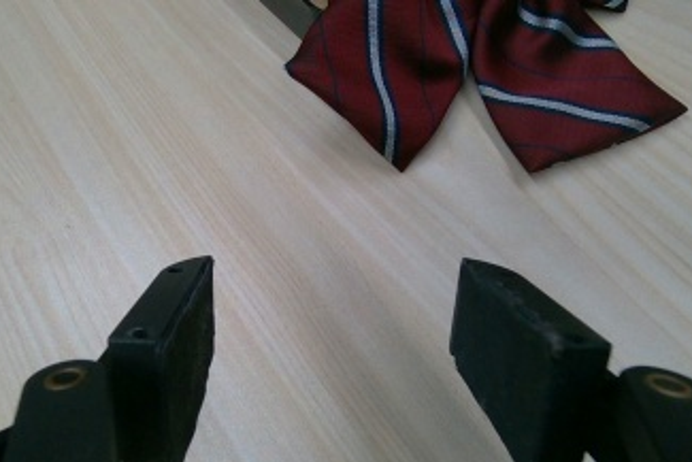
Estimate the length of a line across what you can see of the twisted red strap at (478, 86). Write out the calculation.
True size ≈ 13.4 cm
Endpoints: (307, 86), (656, 86)
Size in the image = 656 - 307 = 349 px
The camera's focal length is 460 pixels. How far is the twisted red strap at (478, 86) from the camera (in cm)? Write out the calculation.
Distance = focal length · true size / size in the image = 460 · 13.4 / 349 = 17.7 cm
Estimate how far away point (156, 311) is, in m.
0.077
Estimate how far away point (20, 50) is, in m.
0.241
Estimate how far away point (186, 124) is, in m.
0.210
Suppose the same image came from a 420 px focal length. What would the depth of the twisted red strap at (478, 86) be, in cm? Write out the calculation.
Distance = focal length · true size / size in the image = 420 · 13.4 / 349 = 16.1 cm
